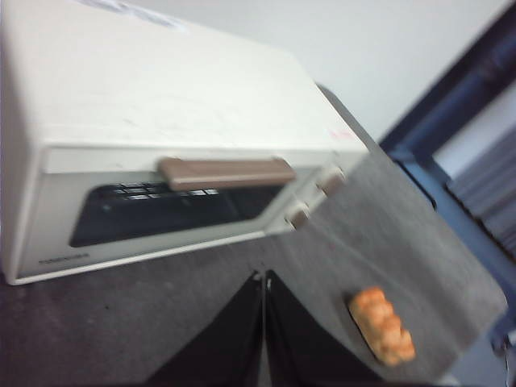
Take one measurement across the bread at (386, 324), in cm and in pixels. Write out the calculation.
True span: about 5.7 cm
Edges: (365, 338), (399, 317)
Span in pixels = sqrt((399 - 365)^2 + (338 - 317)^2) = 40 px
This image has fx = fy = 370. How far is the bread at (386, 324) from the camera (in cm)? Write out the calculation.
Depth = focal length * true span / span in pixels = 370 * 5.7 / 40 = 52.7 cm
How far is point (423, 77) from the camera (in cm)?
145.5
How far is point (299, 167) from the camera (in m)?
0.396
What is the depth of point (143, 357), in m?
0.358
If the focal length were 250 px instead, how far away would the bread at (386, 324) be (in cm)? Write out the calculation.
Depth = focal length * true span / span in pixels = 250 * 5.7 / 40 = 35.6 cm
